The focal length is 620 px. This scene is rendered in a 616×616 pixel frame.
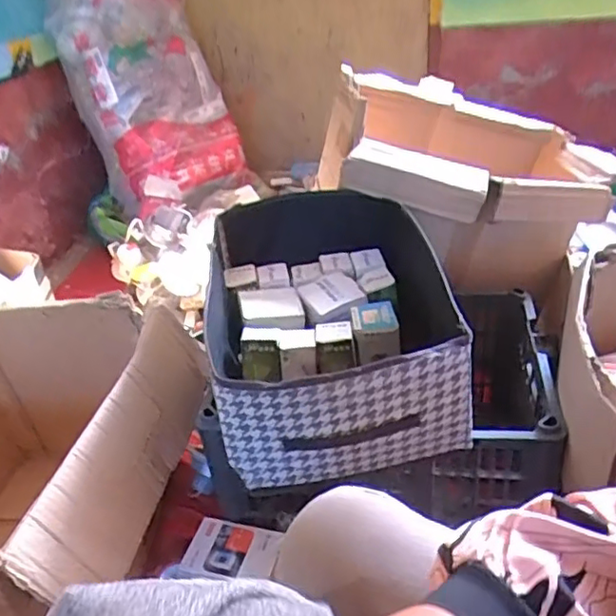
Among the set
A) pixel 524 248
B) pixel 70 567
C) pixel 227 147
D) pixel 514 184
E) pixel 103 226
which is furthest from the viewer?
pixel 227 147

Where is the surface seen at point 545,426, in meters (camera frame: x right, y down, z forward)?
(0.296, 0.148, 0.768)

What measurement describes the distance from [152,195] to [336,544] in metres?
1.635

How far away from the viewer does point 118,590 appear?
0.748ft

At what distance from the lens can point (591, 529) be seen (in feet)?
0.999

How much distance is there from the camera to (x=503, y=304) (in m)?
1.067

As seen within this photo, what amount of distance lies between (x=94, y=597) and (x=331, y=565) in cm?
25.7

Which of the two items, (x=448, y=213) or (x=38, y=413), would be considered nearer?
(x=448, y=213)

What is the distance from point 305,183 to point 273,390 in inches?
77.42

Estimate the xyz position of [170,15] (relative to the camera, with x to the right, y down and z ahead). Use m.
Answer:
(-0.505, -1.074, 2.260)

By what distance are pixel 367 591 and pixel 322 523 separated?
61 millimetres

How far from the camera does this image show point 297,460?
28.43 inches

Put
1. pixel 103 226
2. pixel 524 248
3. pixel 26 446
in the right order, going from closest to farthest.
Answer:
pixel 524 248
pixel 26 446
pixel 103 226

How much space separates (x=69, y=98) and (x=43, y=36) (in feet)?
0.722

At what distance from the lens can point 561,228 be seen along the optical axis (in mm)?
1068

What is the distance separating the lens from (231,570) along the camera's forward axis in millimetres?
894

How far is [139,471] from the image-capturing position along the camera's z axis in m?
0.788

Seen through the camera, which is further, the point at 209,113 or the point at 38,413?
the point at 209,113

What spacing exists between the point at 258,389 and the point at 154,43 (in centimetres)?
205.1

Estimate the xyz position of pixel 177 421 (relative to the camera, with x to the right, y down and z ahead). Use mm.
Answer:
(-185, 161, 870)

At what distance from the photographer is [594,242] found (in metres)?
1.182

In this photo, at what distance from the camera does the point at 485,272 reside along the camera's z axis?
3.644 ft

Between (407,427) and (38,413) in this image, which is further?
(38,413)
